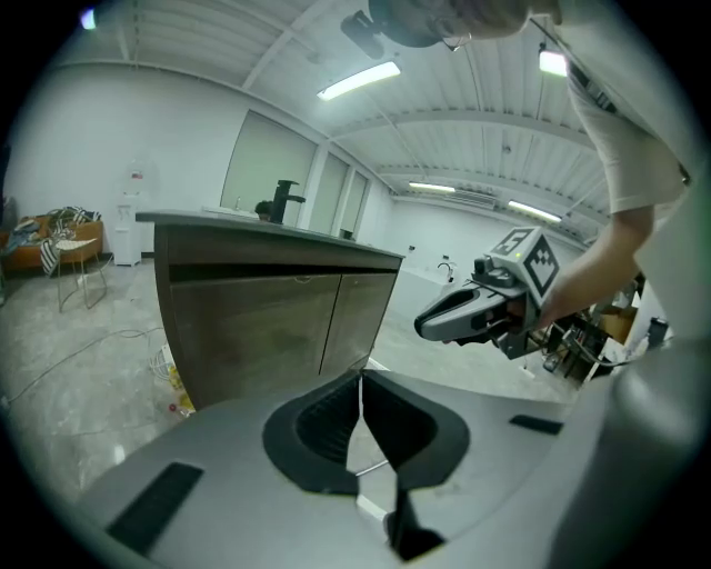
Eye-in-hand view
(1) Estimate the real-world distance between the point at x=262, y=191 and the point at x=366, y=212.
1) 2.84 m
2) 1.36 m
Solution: 1
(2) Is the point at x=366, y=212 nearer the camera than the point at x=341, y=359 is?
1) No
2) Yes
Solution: 1
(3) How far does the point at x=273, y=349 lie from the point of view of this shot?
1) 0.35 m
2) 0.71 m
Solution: 1
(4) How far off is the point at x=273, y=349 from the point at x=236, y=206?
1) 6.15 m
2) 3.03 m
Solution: 2
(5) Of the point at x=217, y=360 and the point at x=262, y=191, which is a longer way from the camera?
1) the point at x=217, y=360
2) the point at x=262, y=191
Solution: 2
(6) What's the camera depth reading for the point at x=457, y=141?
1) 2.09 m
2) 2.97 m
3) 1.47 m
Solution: 1
